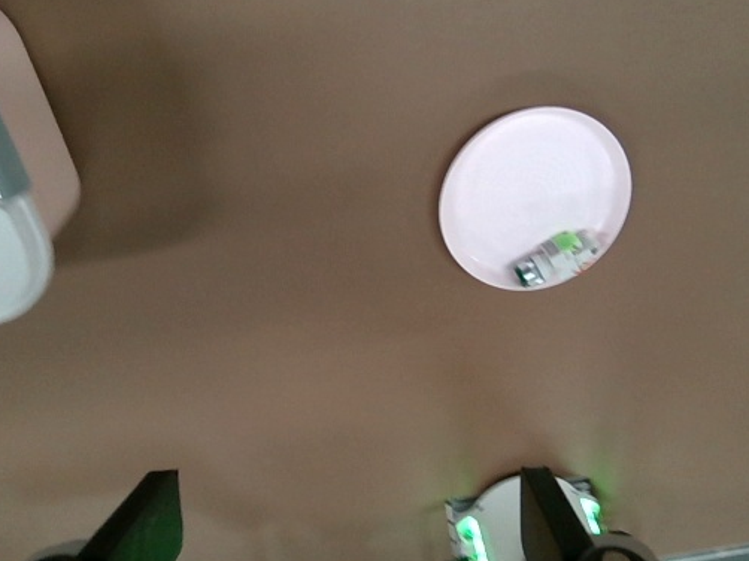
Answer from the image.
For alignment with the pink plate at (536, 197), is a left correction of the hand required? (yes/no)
no
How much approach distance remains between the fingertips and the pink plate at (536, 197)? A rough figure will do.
0.41 m
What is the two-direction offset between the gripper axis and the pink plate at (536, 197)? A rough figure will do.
0.16 m to the right; 0.08 m up
